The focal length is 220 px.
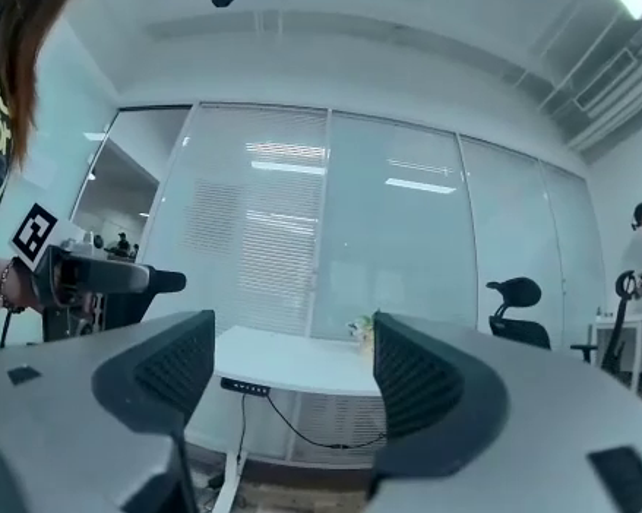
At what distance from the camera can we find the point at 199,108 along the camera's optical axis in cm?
136.6

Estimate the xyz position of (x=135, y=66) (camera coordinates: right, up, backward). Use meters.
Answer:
(-2.074, 2.078, -1.358)

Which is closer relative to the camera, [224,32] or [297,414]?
[297,414]

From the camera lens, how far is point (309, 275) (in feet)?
4.166

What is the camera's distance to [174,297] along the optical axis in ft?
3.819

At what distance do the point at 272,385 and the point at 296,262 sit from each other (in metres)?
0.756

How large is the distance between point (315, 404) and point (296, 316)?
53.5 centimetres

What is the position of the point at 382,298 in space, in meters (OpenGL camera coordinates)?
(0.358, -0.251, -1.302)

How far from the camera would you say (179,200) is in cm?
124.9

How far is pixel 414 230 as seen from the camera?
1.381m

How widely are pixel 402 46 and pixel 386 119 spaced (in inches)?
47.68

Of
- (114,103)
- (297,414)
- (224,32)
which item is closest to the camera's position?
(297,414)

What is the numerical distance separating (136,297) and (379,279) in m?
1.236

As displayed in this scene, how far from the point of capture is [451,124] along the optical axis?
4.969 feet

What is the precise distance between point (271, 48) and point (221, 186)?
1.564 metres

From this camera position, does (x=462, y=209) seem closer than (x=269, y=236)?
No

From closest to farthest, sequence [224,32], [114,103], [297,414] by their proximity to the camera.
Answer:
[297,414] < [114,103] < [224,32]

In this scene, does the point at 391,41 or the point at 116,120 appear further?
the point at 391,41

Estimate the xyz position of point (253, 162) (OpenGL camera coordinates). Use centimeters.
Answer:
(-44.8, 62.5, -133.9)

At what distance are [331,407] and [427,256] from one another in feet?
3.350

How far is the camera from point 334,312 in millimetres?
1265

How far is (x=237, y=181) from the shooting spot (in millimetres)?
1308

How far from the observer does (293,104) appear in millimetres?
1416
